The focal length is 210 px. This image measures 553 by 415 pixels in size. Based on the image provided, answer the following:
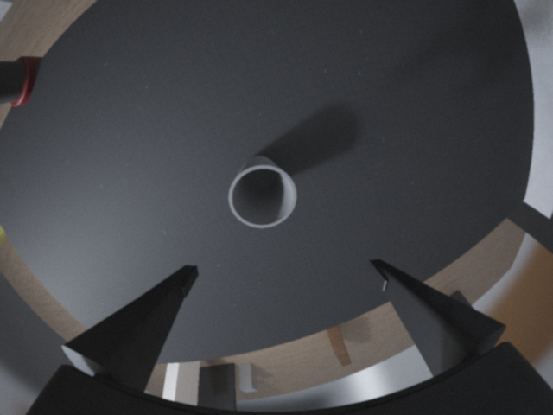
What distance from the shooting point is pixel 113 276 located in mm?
326

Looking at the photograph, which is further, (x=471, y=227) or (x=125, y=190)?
(x=471, y=227)

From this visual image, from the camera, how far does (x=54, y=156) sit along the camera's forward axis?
21.0cm

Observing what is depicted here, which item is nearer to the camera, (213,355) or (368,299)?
(368,299)

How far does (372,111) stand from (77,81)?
425 mm

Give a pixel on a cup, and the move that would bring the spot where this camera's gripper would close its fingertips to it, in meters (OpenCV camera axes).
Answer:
[262,194], offset (-0.022, -0.054, 0.147)

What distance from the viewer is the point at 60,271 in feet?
1.01

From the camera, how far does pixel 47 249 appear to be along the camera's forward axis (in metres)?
0.28

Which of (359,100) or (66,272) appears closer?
(359,100)

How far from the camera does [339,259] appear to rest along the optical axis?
0.36 metres

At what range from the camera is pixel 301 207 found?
30.7 centimetres

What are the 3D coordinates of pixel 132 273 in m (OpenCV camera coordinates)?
(-0.270, 0.124, 0.327)

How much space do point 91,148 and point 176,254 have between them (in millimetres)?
217

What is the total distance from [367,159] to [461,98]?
9.52 inches

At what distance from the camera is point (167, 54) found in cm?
19.0

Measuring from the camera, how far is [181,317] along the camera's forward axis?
39.4cm

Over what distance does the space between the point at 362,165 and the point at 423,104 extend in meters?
0.15

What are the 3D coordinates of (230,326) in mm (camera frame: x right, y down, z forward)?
(-103, 265, 421)
